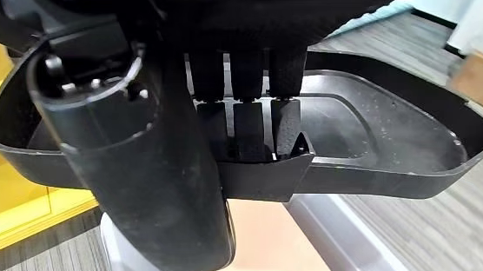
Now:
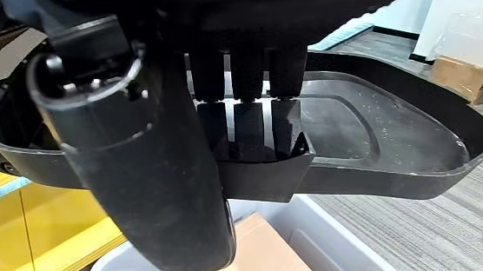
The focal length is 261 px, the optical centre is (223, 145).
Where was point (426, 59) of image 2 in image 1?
[460, 52]
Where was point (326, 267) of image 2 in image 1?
[319, 237]
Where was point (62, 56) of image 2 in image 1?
on the gripper
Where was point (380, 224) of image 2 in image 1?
[376, 208]
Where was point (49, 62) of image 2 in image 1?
on the gripper
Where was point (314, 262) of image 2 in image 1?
[309, 231]
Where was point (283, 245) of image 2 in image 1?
[283, 212]
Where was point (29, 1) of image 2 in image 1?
on the gripper
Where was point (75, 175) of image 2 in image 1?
on the gripper
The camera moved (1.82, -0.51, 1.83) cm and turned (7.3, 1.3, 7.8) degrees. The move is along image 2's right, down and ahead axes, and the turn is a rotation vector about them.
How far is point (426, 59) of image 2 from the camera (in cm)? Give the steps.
Match in image 1: (460, 52)
Lens distortion: small
Without the rotation = (460, 52) rotated by (-7.3, -1.3, -7.8) degrees = (428, 61)
Shift in x = 428 − 426 = 2 px, too small to triangulate
Depth ≈ 143.5 cm
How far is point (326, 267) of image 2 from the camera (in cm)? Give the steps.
Match in image 1: (319, 237)
Lens distortion: small
Without the rotation = (319, 237) rotated by (-7.3, -1.3, -7.8) degrees = (331, 261)
Shift in y = 261 − 267 = -6 px, too small to triangulate
Depth ≈ 50.3 cm
